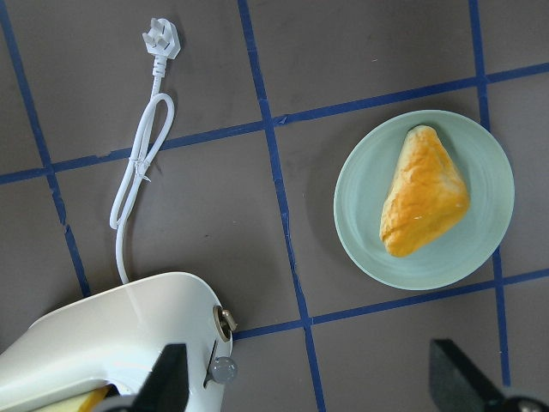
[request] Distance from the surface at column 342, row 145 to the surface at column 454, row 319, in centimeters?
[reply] About 26.1 centimeters.
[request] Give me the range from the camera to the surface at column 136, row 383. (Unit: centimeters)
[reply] That's 31.4 centimeters.
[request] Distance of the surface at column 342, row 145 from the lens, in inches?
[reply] I'd say 17.6 inches.
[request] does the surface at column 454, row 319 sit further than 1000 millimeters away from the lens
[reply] no
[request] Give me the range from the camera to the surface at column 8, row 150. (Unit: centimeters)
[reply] It's 43.2 centimeters away.
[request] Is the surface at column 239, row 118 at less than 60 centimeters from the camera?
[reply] yes
